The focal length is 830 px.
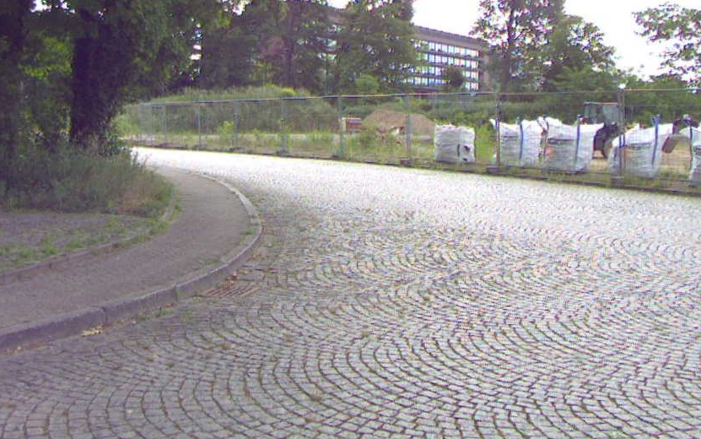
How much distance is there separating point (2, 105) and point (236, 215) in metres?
4.85

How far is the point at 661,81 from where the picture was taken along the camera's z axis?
8211 cm

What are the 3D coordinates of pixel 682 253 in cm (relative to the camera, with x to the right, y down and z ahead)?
(348, 31, 988)

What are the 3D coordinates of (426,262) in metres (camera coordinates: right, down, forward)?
(0.75, 0.41, 9.08)

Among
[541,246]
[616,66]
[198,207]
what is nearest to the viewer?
[541,246]

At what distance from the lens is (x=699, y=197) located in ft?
52.0

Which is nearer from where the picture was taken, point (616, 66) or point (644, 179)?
point (644, 179)

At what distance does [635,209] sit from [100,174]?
834cm

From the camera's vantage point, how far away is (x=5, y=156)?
524 inches

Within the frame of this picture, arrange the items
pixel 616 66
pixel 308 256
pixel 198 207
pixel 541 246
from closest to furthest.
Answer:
pixel 308 256, pixel 541 246, pixel 198 207, pixel 616 66

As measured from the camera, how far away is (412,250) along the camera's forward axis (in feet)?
32.7

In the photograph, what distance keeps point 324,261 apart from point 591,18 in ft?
264

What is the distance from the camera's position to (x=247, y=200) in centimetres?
1434

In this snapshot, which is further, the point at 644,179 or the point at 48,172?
the point at 644,179

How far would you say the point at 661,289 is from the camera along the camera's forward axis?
8.03 metres

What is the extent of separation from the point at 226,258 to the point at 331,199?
6.05 metres

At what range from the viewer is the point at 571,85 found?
77.6 metres

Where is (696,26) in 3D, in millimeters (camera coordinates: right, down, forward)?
(31199, -17339, 82363)

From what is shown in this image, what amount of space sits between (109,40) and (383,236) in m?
10.1

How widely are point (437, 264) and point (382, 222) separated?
316 cm

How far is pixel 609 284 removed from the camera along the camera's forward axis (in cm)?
826

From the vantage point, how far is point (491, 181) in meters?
18.3

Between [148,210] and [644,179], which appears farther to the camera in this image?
[644,179]
